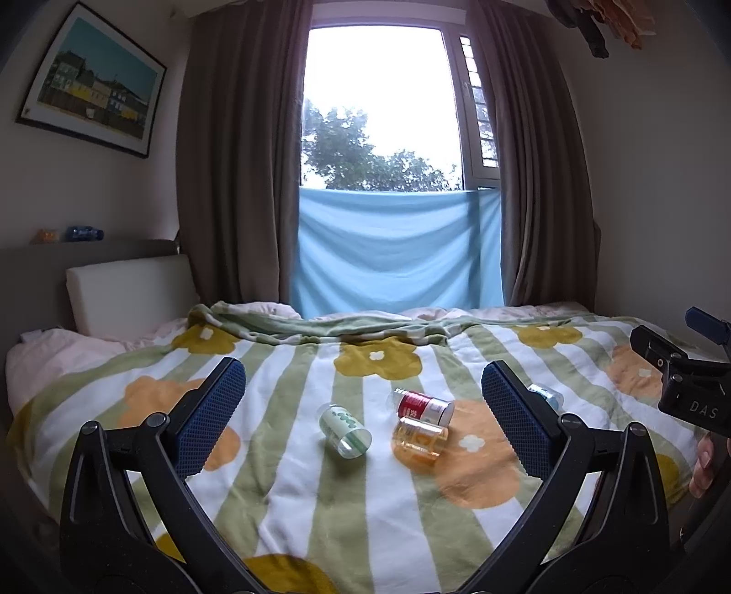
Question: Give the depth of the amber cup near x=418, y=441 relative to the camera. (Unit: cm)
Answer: 38.7 centimeters, roughly.

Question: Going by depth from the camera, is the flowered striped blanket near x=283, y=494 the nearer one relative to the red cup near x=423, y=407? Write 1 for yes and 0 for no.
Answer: 1

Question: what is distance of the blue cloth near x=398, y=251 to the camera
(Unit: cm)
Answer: 135.1 centimeters.

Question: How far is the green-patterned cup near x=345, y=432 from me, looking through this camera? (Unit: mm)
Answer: About 395 millimeters from the camera.

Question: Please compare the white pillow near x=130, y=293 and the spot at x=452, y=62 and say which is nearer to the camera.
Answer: The white pillow near x=130, y=293 is closer.

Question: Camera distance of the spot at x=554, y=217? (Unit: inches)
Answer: The camera is 45.5 inches from the spot at x=554, y=217.

